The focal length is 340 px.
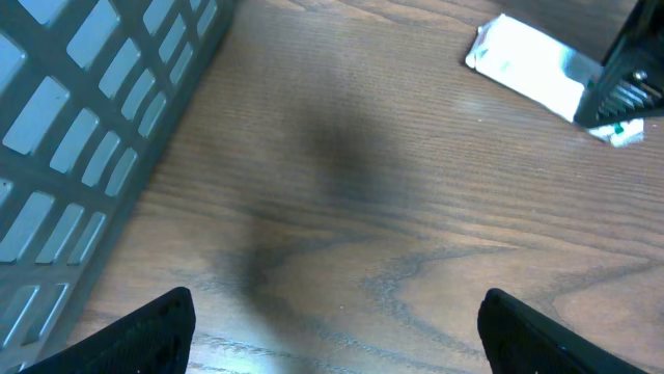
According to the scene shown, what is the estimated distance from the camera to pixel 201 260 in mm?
212

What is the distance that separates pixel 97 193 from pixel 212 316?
0.096m

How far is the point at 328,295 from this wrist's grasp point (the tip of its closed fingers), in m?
0.125

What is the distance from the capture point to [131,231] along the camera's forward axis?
21.1 centimetres

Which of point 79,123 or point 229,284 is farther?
point 229,284

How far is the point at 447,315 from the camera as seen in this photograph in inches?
8.66

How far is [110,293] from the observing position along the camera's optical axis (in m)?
0.200

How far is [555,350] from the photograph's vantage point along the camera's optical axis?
6.3cm

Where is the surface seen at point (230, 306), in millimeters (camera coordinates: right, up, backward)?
(-64, -73, -206)

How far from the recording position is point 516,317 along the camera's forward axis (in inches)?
3.01

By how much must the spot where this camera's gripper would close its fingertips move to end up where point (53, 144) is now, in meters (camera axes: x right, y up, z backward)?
(-0.102, 0.049, -0.027)

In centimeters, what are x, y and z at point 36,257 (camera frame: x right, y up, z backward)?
(-11.9, -2.8, -13.4)

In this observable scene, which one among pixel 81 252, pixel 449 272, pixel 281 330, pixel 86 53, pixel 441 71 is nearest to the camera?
pixel 86 53

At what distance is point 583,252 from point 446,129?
13.3cm

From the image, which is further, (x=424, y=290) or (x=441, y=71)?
(x=441, y=71)

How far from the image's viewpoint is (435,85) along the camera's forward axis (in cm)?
26.6

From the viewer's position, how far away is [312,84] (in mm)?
254

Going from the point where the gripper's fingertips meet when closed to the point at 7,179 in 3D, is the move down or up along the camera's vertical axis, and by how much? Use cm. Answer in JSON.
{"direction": "up", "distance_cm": 3.6}

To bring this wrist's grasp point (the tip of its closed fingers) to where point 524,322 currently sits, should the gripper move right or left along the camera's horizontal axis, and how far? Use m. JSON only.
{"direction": "right", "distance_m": 0.043}

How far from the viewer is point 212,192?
224 millimetres

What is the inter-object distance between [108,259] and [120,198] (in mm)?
50

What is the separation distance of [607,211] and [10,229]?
347 mm

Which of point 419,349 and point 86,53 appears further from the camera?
point 419,349

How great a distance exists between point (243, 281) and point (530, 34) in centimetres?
28.3

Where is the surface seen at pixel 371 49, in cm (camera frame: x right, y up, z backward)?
(3.0, 11.1, -26.9)

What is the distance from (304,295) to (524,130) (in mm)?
209

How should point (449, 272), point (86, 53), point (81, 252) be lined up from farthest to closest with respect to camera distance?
point (449, 272) > point (81, 252) > point (86, 53)
